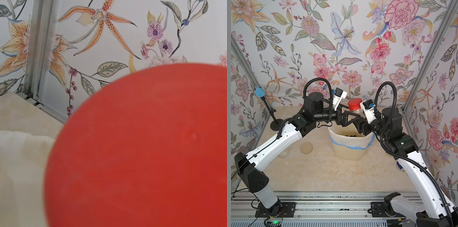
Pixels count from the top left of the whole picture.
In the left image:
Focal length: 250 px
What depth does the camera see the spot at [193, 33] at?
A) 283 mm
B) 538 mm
B

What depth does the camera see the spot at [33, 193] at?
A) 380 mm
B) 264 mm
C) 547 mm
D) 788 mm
B

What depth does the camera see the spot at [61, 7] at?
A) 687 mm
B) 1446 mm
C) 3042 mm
A

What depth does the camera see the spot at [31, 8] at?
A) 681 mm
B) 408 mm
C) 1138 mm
A

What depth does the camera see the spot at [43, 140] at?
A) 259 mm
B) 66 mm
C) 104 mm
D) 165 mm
A

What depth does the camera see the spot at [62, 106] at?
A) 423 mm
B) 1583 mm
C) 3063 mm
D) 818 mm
D

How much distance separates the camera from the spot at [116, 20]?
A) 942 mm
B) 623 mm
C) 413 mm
B

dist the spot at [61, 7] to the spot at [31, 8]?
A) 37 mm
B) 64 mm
B

